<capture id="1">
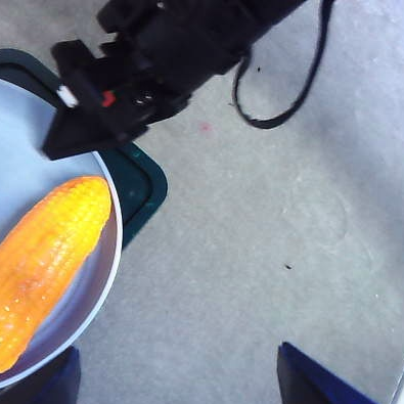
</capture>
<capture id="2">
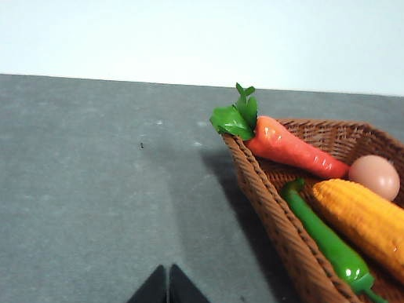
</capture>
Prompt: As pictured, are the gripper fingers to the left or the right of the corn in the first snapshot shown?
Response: Right.

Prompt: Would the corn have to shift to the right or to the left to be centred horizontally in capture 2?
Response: Left.

